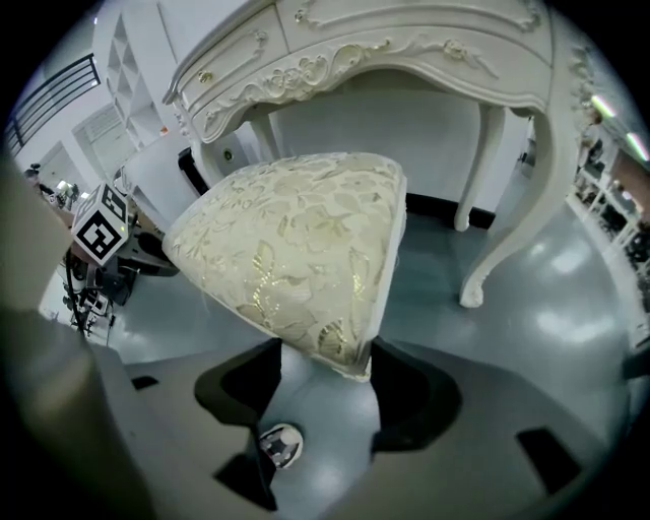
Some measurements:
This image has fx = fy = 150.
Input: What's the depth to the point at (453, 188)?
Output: Maybe 52.2 cm.
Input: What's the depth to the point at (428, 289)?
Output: Maybe 47.2 cm.
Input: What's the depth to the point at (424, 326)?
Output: Maybe 41.4 cm.
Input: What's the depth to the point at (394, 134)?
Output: Maybe 47.8 cm.
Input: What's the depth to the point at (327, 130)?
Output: Maybe 56.5 cm.
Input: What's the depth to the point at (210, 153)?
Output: Maybe 39.8 cm.
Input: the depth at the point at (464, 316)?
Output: Roughly 39.0 cm from the viewpoint.
